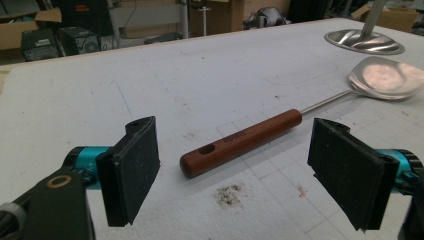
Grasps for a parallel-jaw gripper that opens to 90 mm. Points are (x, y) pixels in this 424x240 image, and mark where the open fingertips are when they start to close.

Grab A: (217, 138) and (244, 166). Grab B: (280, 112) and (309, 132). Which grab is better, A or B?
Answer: A

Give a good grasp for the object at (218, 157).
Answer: [[233, 131], [261, 157]]

